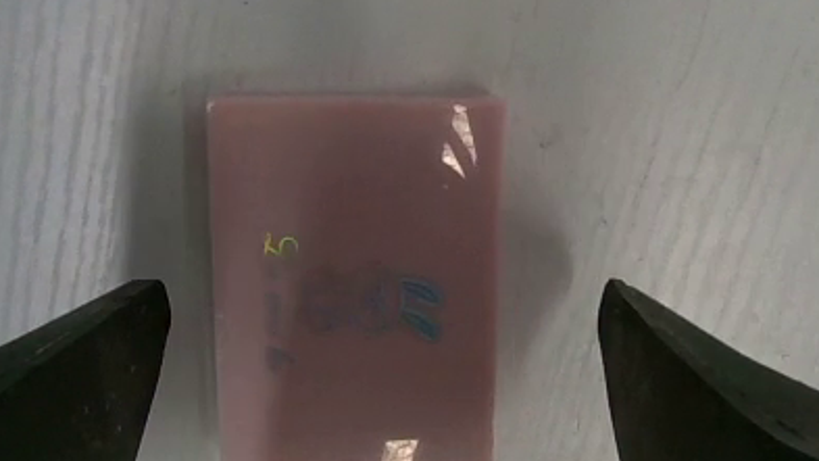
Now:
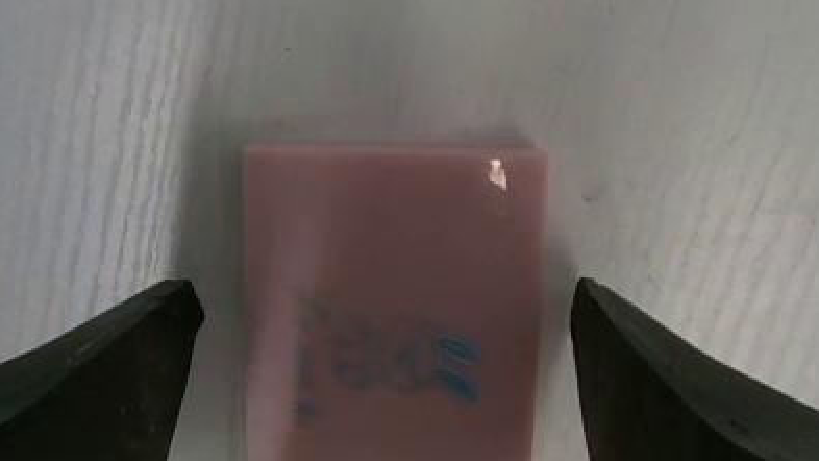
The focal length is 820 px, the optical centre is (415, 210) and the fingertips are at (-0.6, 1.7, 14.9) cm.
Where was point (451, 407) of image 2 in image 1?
[416, 348]
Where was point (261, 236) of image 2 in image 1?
[226, 186]
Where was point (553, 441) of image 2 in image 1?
[515, 380]
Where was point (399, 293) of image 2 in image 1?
[363, 238]
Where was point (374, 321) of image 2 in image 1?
[340, 267]
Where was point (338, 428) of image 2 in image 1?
[308, 372]
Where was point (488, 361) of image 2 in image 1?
[451, 302]
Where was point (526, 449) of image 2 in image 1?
[489, 388]
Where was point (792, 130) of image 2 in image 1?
[735, 75]
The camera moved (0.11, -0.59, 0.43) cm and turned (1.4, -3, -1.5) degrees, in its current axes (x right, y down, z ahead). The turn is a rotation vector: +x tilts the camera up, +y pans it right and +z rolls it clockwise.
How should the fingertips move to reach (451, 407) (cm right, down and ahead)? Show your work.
Match in image 1: (416, 348)
Lens distortion: small
Corrected for the turn = (416, 348) rotated by (-1.4, 3, 1.5) degrees = (455, 369)
Parallax in y = 369 - 407 = -38 px
Pixels from centre = 369 - 210 = 159 px
Depth = (focal length * move down - pixels from centre * move ahead) / parallax = (820 * (-0.59) - 159 * 0.43) / (-38) = (-483.8 - 68.37) / (-38) = -552.17 / (-38) = 14.5 cm
Right of the camera = (x - centre x) * depth / focal length = (451 - 415) * 14.5 / 820 = 0.6 cm
Down from the camera = (y - centre y) * depth / focal length = (407 - 210) * 14.5 / 820 = 3.5 cm
From the fingertips = (right, down, depth) - fingertips = (0.6, 3.5, 14.5) - (-0.6, 1.7, 14.9) = (1.2, 1.8, -0.4) cm
Between the fingers? yes
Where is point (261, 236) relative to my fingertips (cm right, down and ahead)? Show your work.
Match in image 1: (226, 186)
Lens distortion: small
Corrected for the turn = (226, 186) rotated by (-1.4, 3, 1.5) degrees = (271, 202)
Parallax in y = 202 - 236 = -34 px
Pixels from centre = 202 - 210 = -8 px
Depth = (focal length * move down - pixels from centre * move ahead) / parallax = (820 * (-0.59) - (-8) * 0.43) / (-34) = (-483.8 - (-3.44)) / (-34) = -480.36 / (-34) = 14.1 cm
Right of the camera = (x - centre x) * depth / focal length = (261 - 415) * 14.1 / 820 = -2.6 cm
Down from the camera = (y - centre y) * depth / focal length = (236 - 210) * 14.1 / 820 = 0.4 cm
From the fingertips = (right, down, depth) - fingertips = (-2.6, 0.4, 14.1) - (-0.6, 1.7, 14.9) = (-2.0, -1.3, -0.8) cm
Between the fingers? maybe
